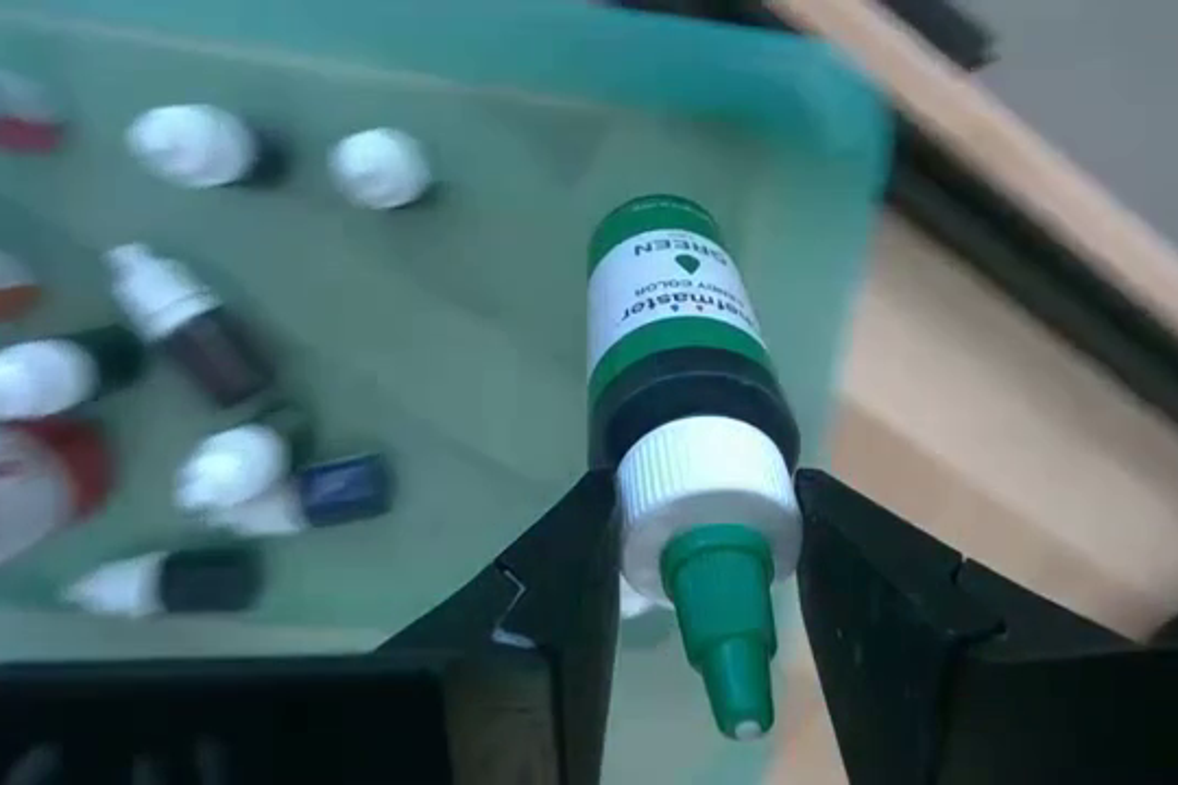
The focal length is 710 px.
**How wide does the white cap at (378, 164) measure (cm)?**
~2.0 cm

**Estimate the distance between the camera and the green-capped bottle. Give it in cm.**
~10.2 cm

